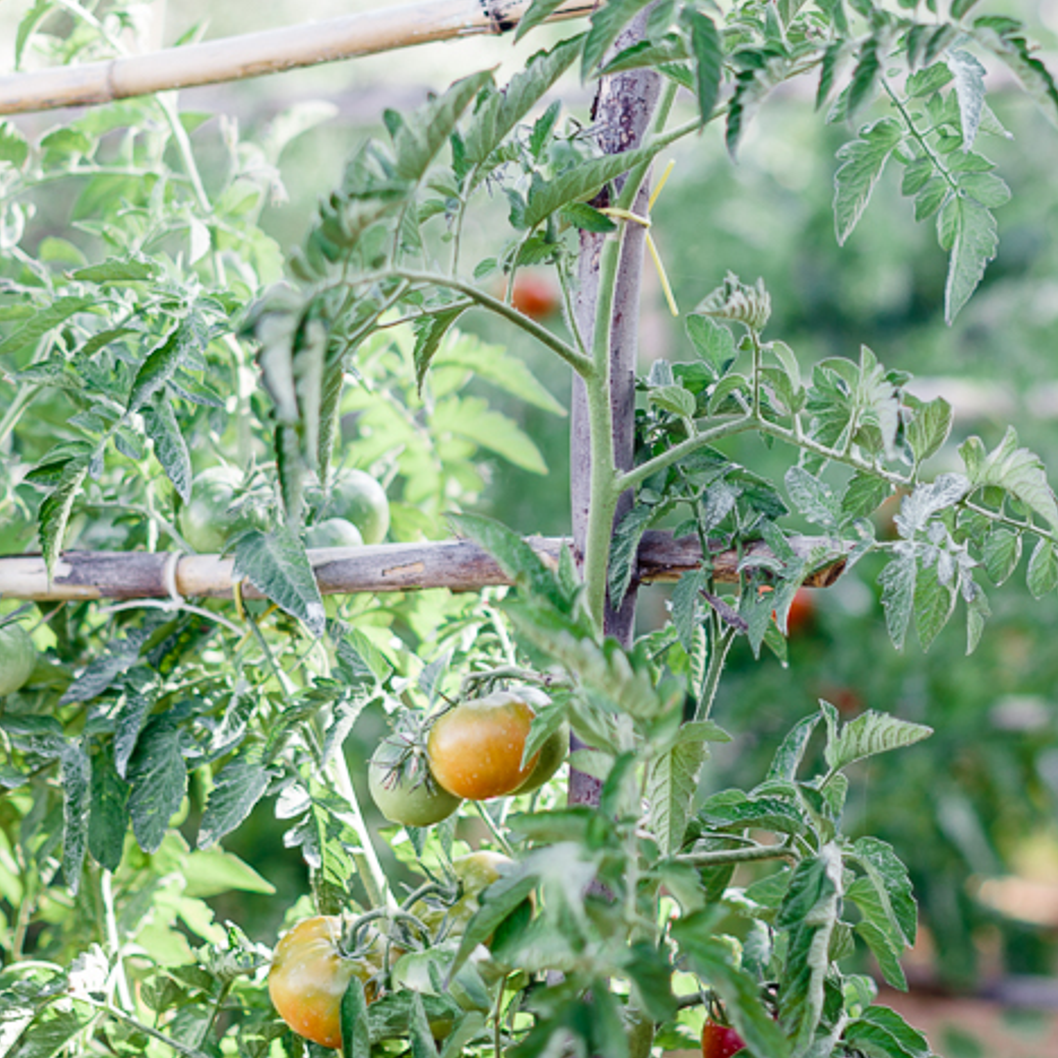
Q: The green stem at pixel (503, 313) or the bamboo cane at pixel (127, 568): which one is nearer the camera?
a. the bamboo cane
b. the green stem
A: b. the green stem
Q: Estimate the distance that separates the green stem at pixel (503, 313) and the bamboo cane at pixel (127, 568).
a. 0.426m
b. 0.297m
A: a. 0.426m
